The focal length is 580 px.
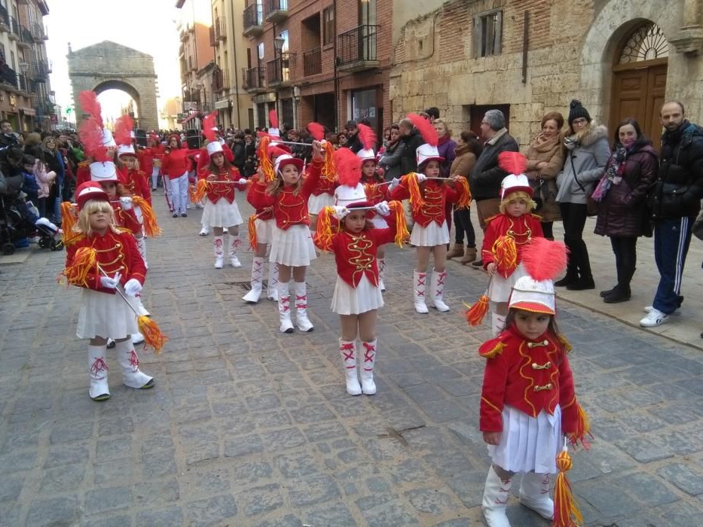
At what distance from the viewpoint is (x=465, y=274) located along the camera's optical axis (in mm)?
8152

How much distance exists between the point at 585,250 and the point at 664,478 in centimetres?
408

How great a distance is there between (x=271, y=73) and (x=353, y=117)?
10.6 metres

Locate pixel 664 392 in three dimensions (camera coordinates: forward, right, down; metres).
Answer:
(4.38, 2.37, 0.98)

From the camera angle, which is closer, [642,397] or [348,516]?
[348,516]

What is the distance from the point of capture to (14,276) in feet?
28.0

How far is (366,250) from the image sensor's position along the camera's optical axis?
446 cm

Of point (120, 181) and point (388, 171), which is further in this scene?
point (388, 171)

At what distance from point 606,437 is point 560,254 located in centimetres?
171

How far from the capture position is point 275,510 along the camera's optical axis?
3.10 metres

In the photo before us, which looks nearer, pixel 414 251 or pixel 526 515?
pixel 526 515

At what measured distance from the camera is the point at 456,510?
10.1 feet

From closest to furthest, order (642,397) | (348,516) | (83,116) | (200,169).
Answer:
(348,516) → (642,397) → (83,116) → (200,169)

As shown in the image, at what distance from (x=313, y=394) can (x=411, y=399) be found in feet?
2.51

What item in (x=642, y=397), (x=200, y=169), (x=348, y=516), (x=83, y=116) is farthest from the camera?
(x=200, y=169)

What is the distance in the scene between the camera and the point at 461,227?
352 inches

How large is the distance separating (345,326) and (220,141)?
215 inches

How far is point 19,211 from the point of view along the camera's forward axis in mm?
9992

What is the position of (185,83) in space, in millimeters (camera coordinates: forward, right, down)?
(65801, -18874, -20464)

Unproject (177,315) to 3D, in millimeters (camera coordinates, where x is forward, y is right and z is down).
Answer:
(6529, -1966, 592)

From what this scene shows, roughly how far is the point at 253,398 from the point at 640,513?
8.80ft

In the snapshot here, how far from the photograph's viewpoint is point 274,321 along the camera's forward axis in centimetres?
630

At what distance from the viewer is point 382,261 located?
23.9ft
